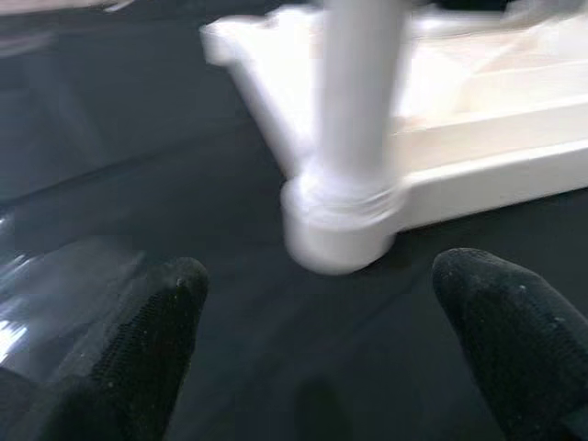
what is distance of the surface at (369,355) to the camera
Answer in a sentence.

From the viewpoint of this photo, the surface at (369,355) is 17.0 cm away.

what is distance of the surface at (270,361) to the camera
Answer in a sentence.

From the viewpoint of this photo, the surface at (270,361) is 16.7 cm away.

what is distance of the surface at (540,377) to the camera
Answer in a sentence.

From the viewpoint of this photo, the surface at (540,377) is 6.5 cm away.

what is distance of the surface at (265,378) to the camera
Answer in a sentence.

From the viewpoint of this photo, the surface at (265,378) is 16.1 cm away.

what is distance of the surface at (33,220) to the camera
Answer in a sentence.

From the viewpoint of this photo, the surface at (33,220) is 22.8 cm away.

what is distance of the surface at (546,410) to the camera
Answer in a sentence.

From the viewpoint of this photo, the surface at (546,410) is 6.4 cm away.

